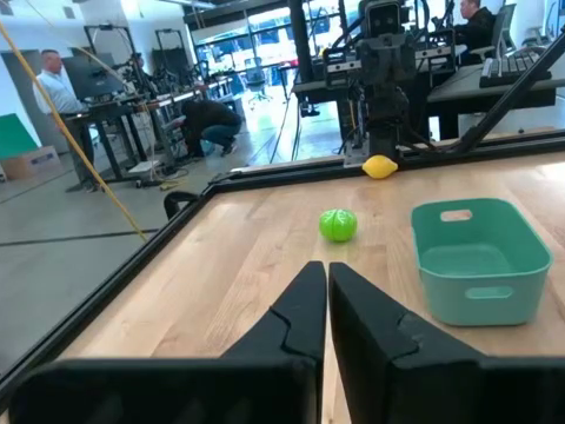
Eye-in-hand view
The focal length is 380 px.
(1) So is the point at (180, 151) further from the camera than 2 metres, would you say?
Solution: yes
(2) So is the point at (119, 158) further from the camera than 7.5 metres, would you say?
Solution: no
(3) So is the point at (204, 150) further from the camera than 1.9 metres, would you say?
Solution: yes
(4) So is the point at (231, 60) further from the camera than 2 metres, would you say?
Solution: yes
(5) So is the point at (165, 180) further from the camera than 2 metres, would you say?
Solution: yes
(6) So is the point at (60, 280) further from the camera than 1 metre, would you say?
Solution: yes
